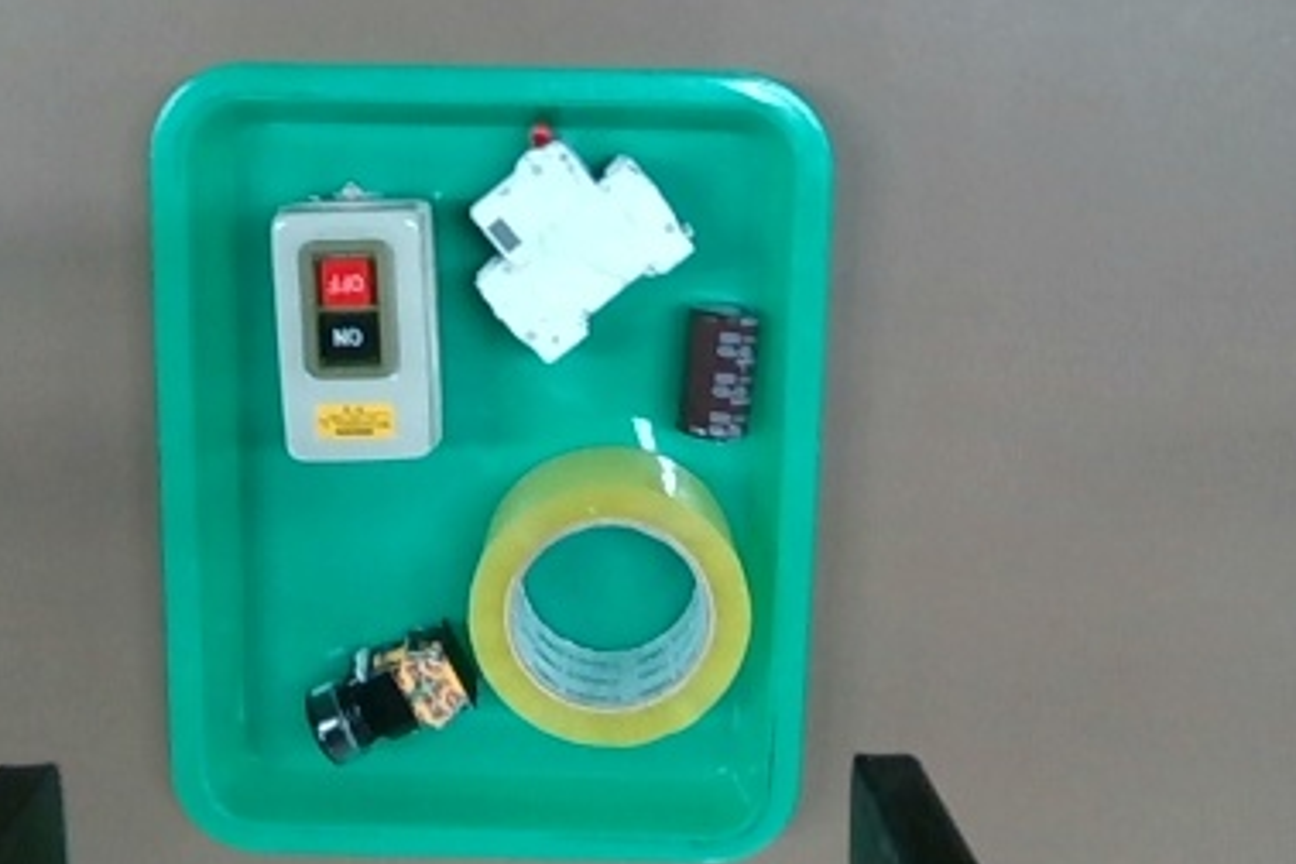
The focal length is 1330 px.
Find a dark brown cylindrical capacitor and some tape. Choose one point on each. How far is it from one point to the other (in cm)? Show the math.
Dark brown cylindrical capacitor: at (725, 334), depth ≈ 51.7 cm
Tape: at (601, 697), depth ≈ 53.3 cm
Gap in the image plane ≈ 15.4 cm
Depth gap = 53.3 - 51.7 = 1.6 cm
Total distance = sqrt(gap in the image plane^2 + depth gap^2) = sqrt(15.4^2 + 1.6^2) = 15.5 cm
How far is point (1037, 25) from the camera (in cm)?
52.2
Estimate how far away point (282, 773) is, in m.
0.58
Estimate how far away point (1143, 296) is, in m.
0.54
